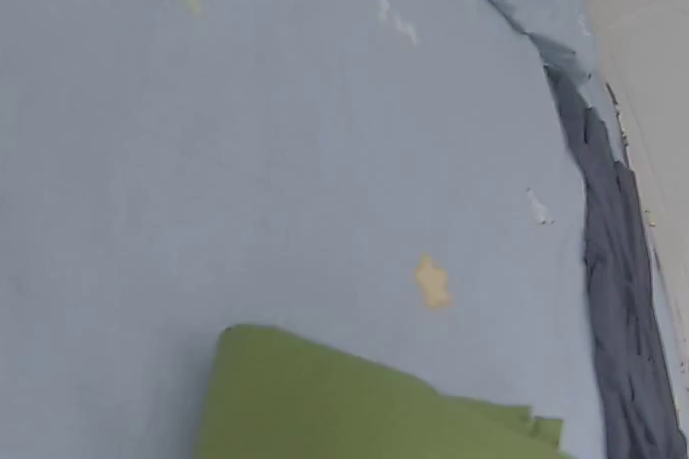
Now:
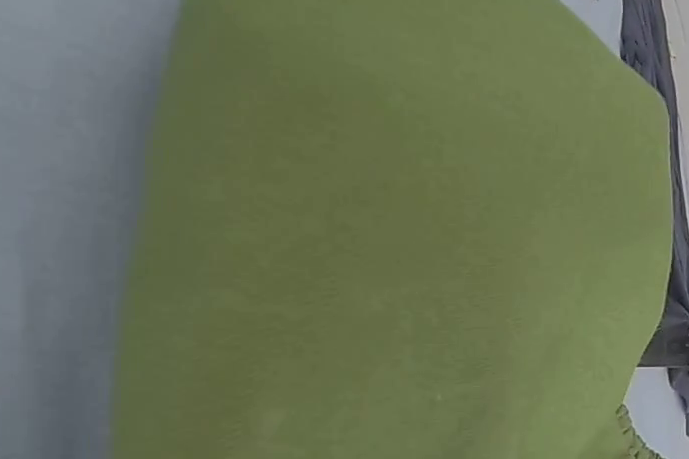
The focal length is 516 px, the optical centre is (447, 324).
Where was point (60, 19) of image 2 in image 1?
[158, 433]
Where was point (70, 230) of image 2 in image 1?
out of view
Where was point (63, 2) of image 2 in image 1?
[158, 423]
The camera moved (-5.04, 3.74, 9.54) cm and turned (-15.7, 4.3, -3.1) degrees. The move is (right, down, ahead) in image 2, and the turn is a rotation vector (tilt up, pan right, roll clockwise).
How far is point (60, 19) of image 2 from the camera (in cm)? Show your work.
Same point in image 1: (158, 433)
Lens distortion: too large to triangulate
Depth by eye ≈ 6.4 cm
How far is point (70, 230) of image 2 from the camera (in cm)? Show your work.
Same point in image 1: out of view, so can't triangulate
Depth by eye ≈ 6.8 cm
